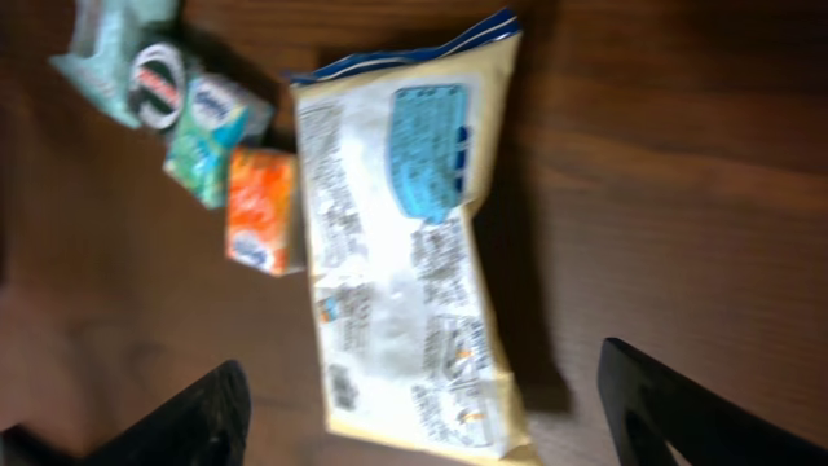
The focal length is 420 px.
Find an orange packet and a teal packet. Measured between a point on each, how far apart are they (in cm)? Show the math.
Orange packet: pixel (263, 238), depth ≈ 25.1 cm
Teal packet: pixel (225, 117), depth ≈ 25.4 cm
Offset across the image ≈ 7.8 cm
Depth offset = 25.4 − 25.1 = 0.3 cm
Total distance = √(offset across the image² + depth offset²) = √(7.8² + 0.3²) = 7.8 cm
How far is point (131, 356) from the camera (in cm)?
38.9
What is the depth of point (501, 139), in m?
0.21
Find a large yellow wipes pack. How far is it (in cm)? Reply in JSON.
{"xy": [401, 109], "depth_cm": 18.2}
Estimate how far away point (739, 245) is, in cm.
17.6
